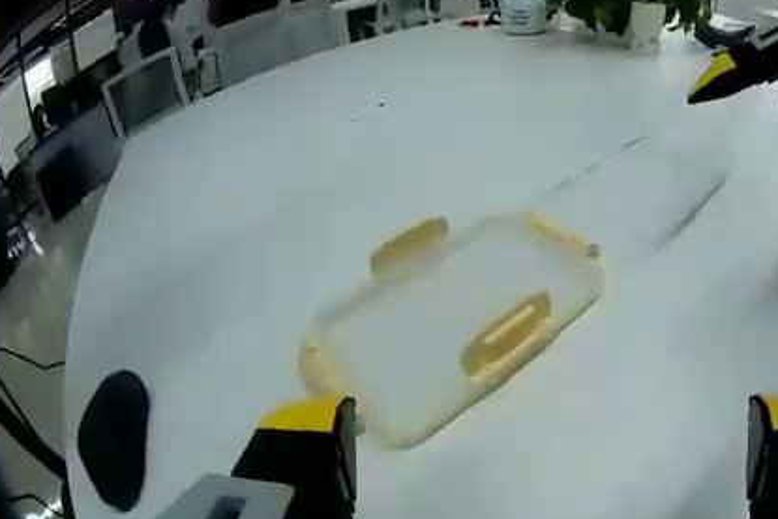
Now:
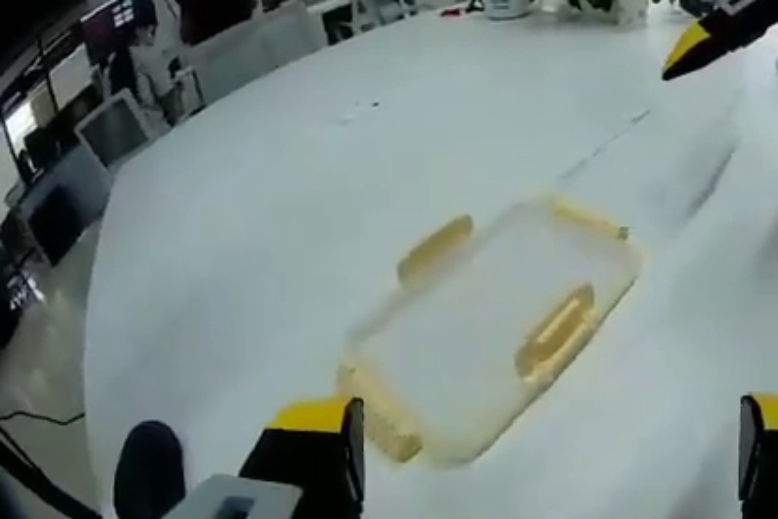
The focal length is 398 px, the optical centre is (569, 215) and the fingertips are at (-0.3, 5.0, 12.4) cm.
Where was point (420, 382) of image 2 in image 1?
[377, 369]
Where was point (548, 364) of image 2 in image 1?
[496, 366]
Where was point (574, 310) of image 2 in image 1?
[528, 316]
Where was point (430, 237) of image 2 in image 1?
[404, 233]
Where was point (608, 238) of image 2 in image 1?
[577, 255]
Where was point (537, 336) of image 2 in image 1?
[485, 336]
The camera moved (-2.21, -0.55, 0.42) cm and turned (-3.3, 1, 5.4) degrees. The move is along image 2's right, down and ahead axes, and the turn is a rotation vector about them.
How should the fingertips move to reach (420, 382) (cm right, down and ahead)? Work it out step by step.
In image 1: (377, 369)
Lens distortion: too large to triangulate
Depth by eye ≈ 19.3 cm
Right of the camera ≈ -8.1 cm
Down from the camera ≈ 9.1 cm
From the fingertips = (right, down, depth) - fingertips = (-8.1, 9.1, 19.3) - (-0.3, 5.0, 12.4) = (-7.8, 4.1, 6.9) cm
Is that point where the fingertips would close? no
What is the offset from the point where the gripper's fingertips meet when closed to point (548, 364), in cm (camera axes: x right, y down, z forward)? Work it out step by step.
In image 1: (496, 366)
Lens distortion: small
Without the rotation = (496, 366) rotated by (3.3, -1, -5.4) degrees = (504, 347)
Parallax in x = 504 - 548 = -44 px
Pixels from centre = 504 - 569 = -65 px
Depth = (focal length × move right - pixels from centre × move ahead) / parallax = (398 × (-2.21) - (-65) × 0.42) / (-44) = (-879.58 - (-27.3)) / (-44) = -852.28 / (-44) = 19.4 cm
Right of the camera ≈ -1.1 cm
Down from the camera ≈ 7.6 cm
From the fingertips = (right, down, depth) - fingertips = (-1.1, 7.6, 19.4) - (-0.3, 5.0, 12.4) = (-0.8, 2.6, 7.0) cm
Is that point where the fingertips would close? no
